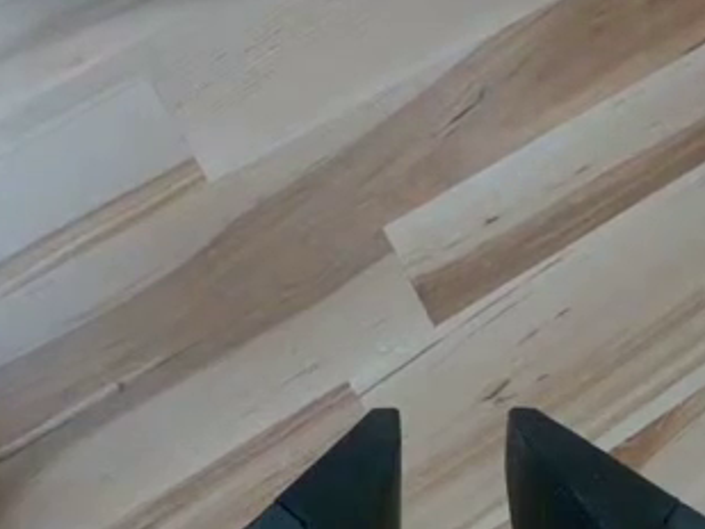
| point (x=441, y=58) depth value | 0.287 m. |
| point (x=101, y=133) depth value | 0.264 m. |
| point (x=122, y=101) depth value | 0.265 m. |
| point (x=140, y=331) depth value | 0.269 m. |
